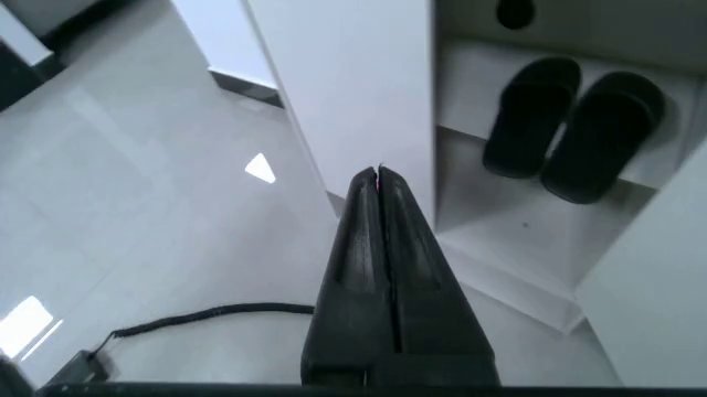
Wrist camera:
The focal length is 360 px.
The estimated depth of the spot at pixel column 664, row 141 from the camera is 43.3cm.
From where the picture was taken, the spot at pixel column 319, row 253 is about 89.7cm away.
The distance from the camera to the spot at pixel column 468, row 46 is 60.7cm.
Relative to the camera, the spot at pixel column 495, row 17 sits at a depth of 56.5cm.
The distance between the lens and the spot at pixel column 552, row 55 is 55.6cm.
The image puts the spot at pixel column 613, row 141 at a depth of 44.1cm.
